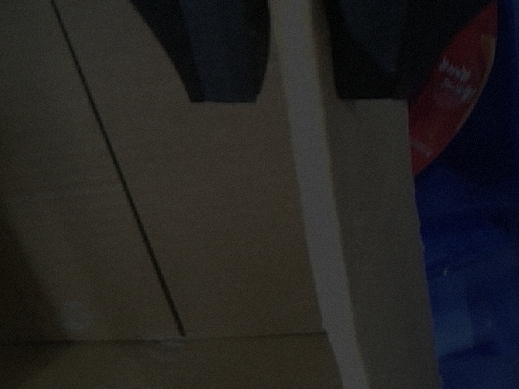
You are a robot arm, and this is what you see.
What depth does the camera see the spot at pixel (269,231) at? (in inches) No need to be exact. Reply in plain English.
Along the camera's viewing axis, the spot at pixel (269,231) is 14 inches out.
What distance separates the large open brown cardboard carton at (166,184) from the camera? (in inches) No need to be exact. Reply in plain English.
The depth at the large open brown cardboard carton at (166,184) is 14 inches.
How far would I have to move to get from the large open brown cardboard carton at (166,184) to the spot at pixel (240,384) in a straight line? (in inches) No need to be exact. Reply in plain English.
distance from the large open brown cardboard carton at (166,184) to the spot at pixel (240,384) is roughly 5 inches
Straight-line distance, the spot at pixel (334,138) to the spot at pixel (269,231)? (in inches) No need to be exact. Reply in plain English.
A straight line from the spot at pixel (334,138) to the spot at pixel (269,231) would be 10 inches long.
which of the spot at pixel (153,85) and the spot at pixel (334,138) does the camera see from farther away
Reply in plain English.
Of the spot at pixel (153,85) and the spot at pixel (334,138), the camera is farther from the spot at pixel (153,85).
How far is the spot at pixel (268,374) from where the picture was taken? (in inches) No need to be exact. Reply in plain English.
The spot at pixel (268,374) lies at roughly 14 inches from the camera.
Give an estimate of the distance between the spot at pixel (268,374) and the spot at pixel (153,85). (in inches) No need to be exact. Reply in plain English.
Between the spot at pixel (268,374) and the spot at pixel (153,85), the distance is 7 inches.
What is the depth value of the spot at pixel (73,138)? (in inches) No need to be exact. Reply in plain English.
The camera is separated from the spot at pixel (73,138) by 14 inches.
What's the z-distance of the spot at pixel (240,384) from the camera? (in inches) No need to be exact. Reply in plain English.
The spot at pixel (240,384) lies at roughly 13 inches from the camera.
